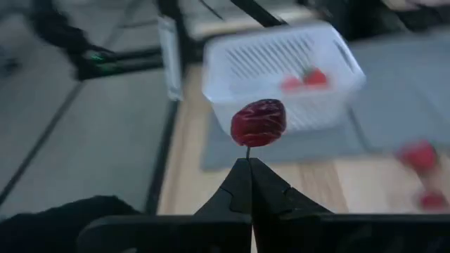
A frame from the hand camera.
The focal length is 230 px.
- If the lens is focused on the tupperware, should I tell the photographer to turn the focus nearer or farther to sharpen the dark red fruit near (259,122)?
- nearer
- In pixel coordinates with the origin at the top-left and y increasing downward, which has the smaller y value: the dark red fruit near (259,122) or the tupperware?
- the tupperware
